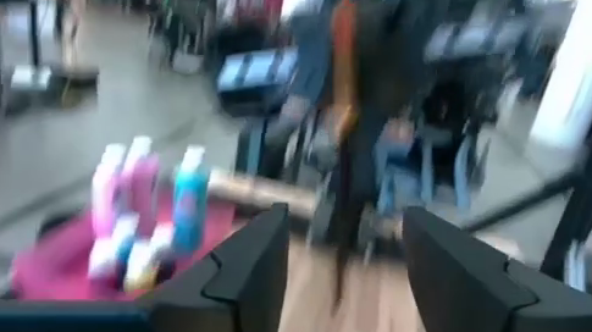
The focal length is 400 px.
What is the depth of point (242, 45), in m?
0.245
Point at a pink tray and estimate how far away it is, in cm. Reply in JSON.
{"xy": [61, 266], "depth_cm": 52.7}
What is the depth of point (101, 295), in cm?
43.6
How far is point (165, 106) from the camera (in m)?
4.441
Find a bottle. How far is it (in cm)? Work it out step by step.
Pixel: (192, 180)
Opposite edges: (173, 199), (206, 202)
Size in pixels = √((206 - 173)² + (202 - 199)²) = 33 px
True size ≈ 4.8 cm
Distance from the camera = focal length × true size / size in pixels = 400 × 4.8 / 33 = 58.2 cm
